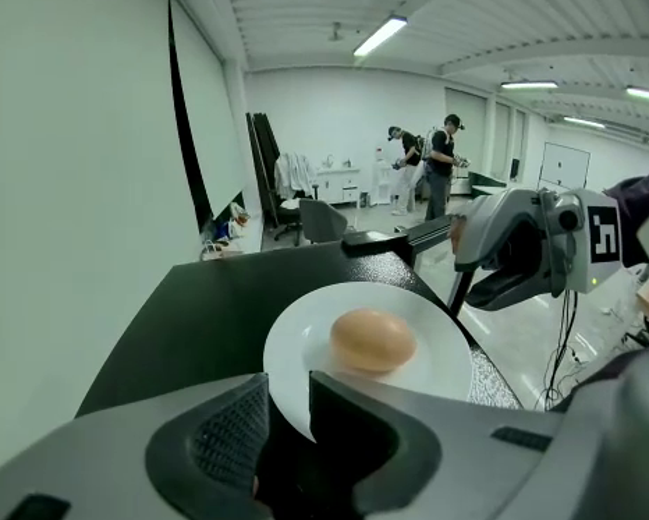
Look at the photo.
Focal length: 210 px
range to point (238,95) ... 2.34 metres
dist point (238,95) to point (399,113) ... 3.13 metres
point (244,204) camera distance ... 3.06 metres
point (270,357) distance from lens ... 0.16 metres
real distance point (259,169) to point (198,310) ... 3.21 metres
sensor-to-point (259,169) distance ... 2.96 metres
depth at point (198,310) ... 0.22 metres
